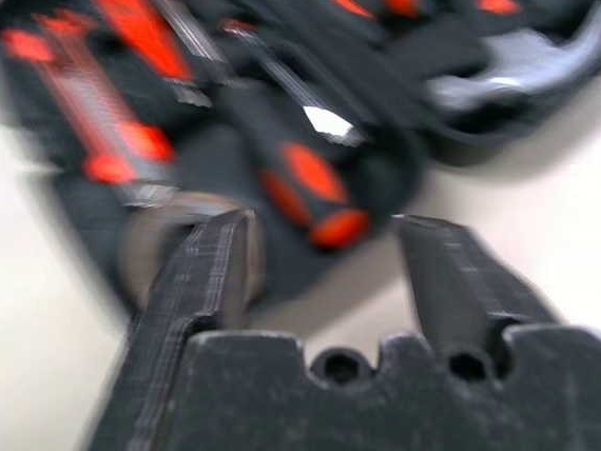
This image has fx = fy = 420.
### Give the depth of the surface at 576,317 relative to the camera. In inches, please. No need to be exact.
7in

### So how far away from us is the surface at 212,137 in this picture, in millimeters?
191mm

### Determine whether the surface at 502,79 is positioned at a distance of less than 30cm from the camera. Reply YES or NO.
YES

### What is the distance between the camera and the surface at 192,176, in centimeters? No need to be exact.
18cm

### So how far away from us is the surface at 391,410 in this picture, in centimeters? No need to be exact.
5cm

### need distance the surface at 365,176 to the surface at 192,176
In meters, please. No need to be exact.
0.08m

